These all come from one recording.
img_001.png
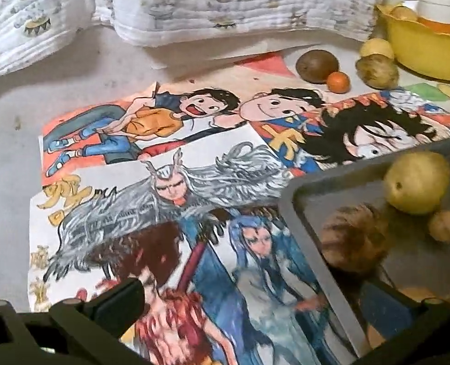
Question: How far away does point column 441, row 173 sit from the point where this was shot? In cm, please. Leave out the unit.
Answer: 22.8

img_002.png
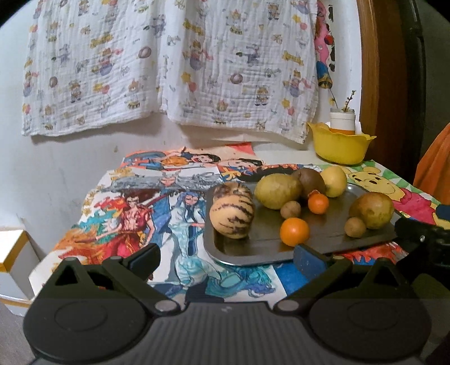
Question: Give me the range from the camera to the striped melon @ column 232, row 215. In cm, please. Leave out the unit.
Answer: 22.1

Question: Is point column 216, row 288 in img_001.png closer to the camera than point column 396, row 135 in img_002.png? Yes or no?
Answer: yes

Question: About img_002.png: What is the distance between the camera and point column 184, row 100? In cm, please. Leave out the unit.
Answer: 47.1

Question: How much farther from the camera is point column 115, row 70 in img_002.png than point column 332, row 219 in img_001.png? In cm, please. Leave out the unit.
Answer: 21.8

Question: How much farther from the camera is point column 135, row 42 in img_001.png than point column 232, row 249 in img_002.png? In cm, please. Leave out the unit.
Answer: 12.8

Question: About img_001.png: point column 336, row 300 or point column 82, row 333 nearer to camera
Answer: point column 82, row 333

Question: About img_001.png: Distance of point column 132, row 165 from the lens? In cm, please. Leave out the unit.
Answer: 34.9

